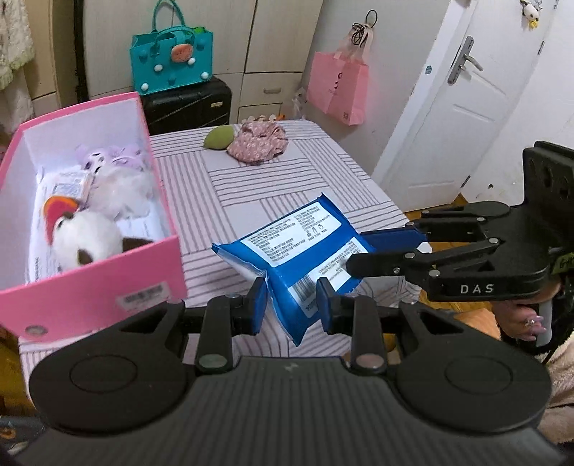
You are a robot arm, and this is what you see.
I need to know which is nearer the camera, the striped bed seen at x=237, y=186 or the pink box seen at x=108, y=283.
Answer: The pink box
closest to cam between the white door seen at x=463, y=108 and the pink floral cloth seen at x=258, y=145?
Answer: The pink floral cloth
The black suitcase seen at x=187, y=104 vs the blue wipes pack seen at x=294, y=256, which is nearer the lens?
Answer: The blue wipes pack
Which is the more faraway one, the green soft ball seen at x=219, y=138 or the pink paper bag seen at x=337, y=88?
Answer: The pink paper bag
Is the teal bag seen at x=172, y=59 less than 50 cm away from where the picture was taken?
Answer: No
